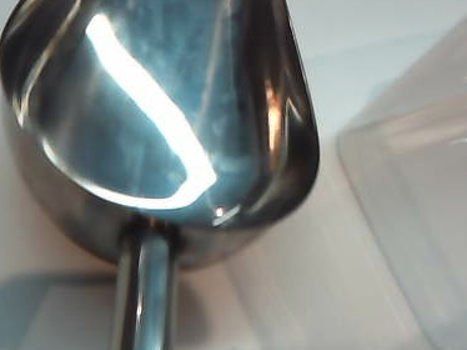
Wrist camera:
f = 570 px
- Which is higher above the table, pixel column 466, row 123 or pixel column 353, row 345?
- Pixel column 466, row 123 is higher.
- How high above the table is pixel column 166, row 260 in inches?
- It's 2.1 inches up.
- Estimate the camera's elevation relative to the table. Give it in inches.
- It's 8.5 inches up.
